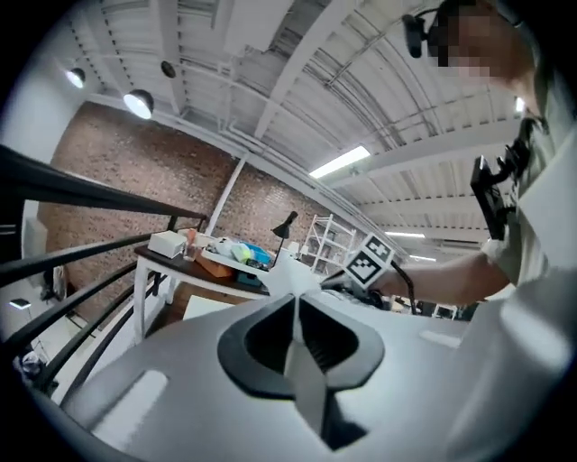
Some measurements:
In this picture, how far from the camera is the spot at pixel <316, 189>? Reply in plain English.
From the viewpoint of this photo, the spot at pixel <316, 189> is 11.4 feet away.
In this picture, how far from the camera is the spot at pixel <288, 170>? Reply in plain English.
From the viewpoint of this photo, the spot at pixel <288, 170> is 9.4 feet away.
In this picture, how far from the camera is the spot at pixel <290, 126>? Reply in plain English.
From the viewpoint of this photo, the spot at pixel <290, 126> is 7.0 feet away.
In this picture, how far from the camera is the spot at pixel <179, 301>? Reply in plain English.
From the viewpoint of this photo, the spot at pixel <179, 301> is 3.7 feet away.
